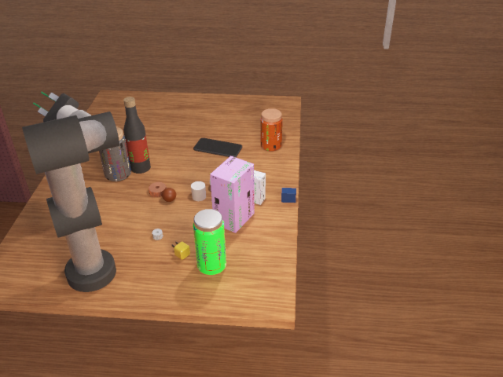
What's the distance from my viewpoint to the point at [78, 356] in m?
1.94 metres

What distance separates the jar at [271, 129] from the camera in m?
1.62 metres

ok so the cylinder at [198, 191] and the point at [236, 43], which one is further away from the camera in this shot
The point at [236, 43]

Could you figure out which of the point at [276, 149] and the point at [92, 276] is farther away?
The point at [276, 149]

